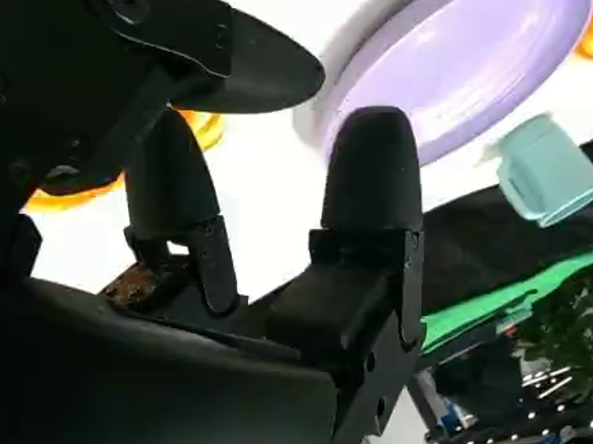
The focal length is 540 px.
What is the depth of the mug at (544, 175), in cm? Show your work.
True span ≈ 10.8 cm
Opposite edges: (509, 134), (575, 212)
Span in pixels = sqrt((575 - 509)^2 + (212 - 134)^2) = 102 px
Depth = focal length * true span / span in pixels = 540 * 10.8 / 102 = 57.2 cm
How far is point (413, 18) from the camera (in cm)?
25.4
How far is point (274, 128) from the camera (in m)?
0.320
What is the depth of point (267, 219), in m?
0.438
